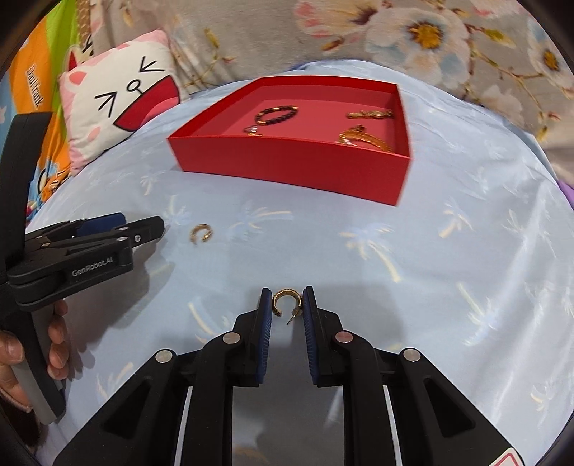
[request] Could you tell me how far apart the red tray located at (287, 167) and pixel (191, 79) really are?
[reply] 59.1 centimeters
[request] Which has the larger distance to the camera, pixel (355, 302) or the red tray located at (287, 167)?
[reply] the red tray located at (287, 167)
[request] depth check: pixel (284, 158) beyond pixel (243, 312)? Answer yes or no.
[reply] yes
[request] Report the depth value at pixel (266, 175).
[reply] 19.8 centimeters
